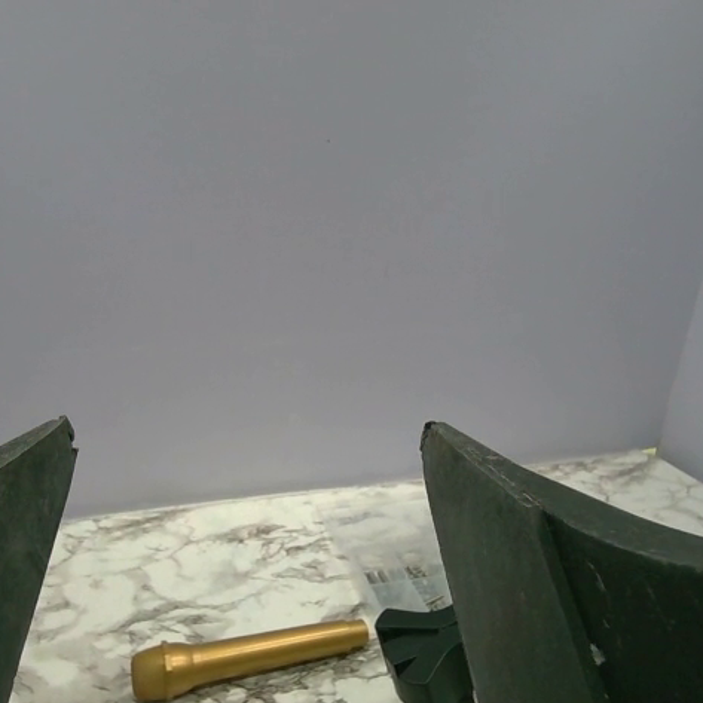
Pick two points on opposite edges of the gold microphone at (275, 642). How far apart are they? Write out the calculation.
Physical size ≈ 23.1 cm
Edge pixels: (132, 680), (361, 620)
Apparent size = √((361 − 132)² + (680 − 620)²) = 237 px
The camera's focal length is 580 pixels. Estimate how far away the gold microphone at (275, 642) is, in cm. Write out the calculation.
Distance from the camera = focal length × physical size / apparent size = 580 × 23.1 / 237 = 56.5 cm
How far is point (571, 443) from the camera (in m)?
0.967
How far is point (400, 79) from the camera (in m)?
0.709
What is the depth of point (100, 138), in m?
0.659
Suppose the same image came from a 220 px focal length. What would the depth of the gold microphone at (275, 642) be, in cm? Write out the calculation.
Distance from the camera = focal length × physical size / apparent size = 220 × 23.1 / 237 = 21.4 cm
